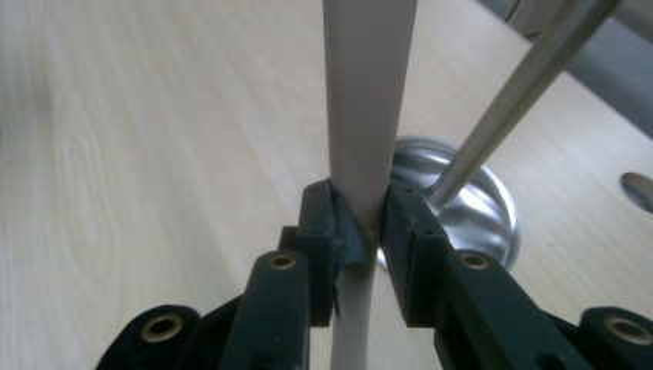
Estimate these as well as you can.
Is the spot at (341, 90) nearer than 4 cm to the camera or not? True or false?
Answer:
False.
Check the photo: how much farther is the spot at (578, 91) than the spot at (40, 307)?
Answer:
I'd say 19.8 cm.
Which has the lower depth value, the spot at (94, 125) or the spot at (539, 343)?
Answer:
The spot at (539, 343) is closer.
I want to know how far the spot at (60, 62) is from the camera.
Answer:
I'd say 30.9 cm.
